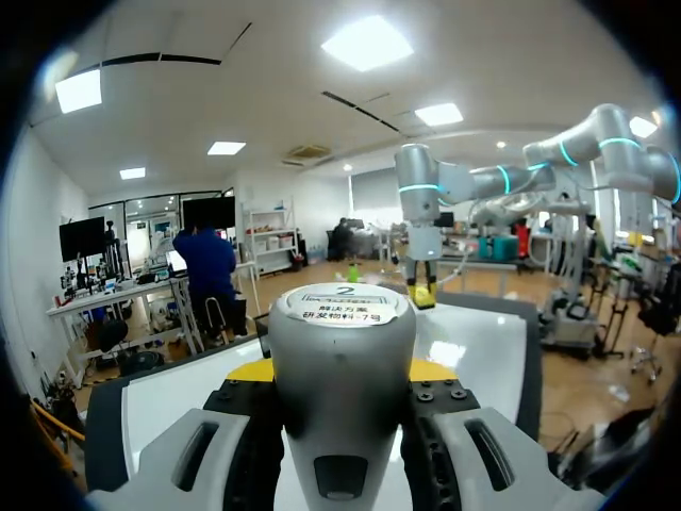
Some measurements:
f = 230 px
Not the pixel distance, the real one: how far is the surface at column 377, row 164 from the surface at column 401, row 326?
approx 572 cm
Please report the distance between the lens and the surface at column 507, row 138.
Somewhere near 281 cm.
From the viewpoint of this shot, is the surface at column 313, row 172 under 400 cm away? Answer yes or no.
no
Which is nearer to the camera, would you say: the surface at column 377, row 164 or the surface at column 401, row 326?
Looks like the surface at column 401, row 326.
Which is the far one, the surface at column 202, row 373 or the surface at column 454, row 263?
The surface at column 454, row 263 sits farther back.
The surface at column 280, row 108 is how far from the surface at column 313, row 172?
They're about 320 cm apart.
